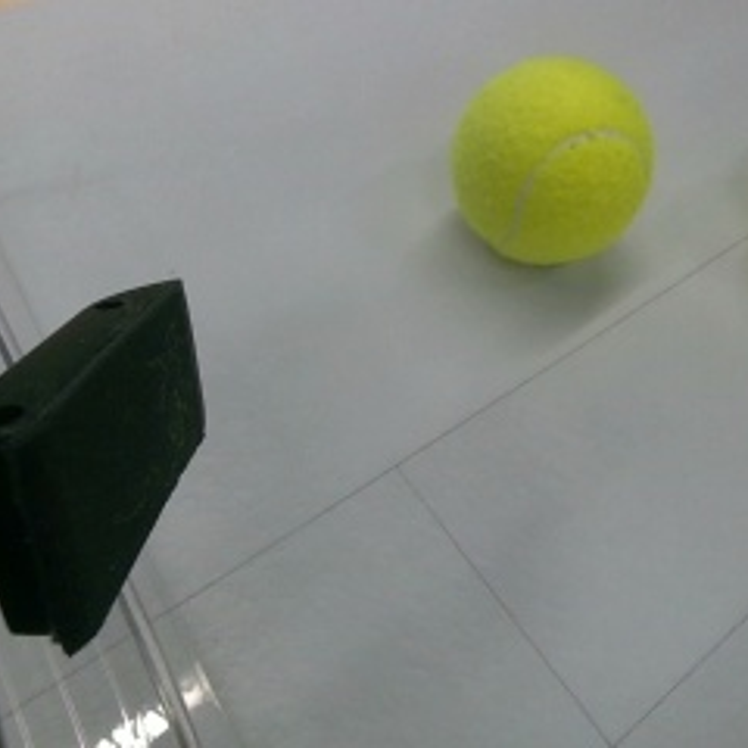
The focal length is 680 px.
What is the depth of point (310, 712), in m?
0.163
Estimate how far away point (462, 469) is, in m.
0.201
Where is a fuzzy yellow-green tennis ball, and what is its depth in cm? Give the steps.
Position in the image: (553, 135)
Endpoints: (553, 57), (553, 263)
Apparent span = 263 - 57 = 206 px
Physical span ~ 6.2 cm
Depth = focal length * physical span / apparent span = 680 * 6.2 / 206 = 20.5 cm
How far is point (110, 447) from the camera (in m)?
0.076
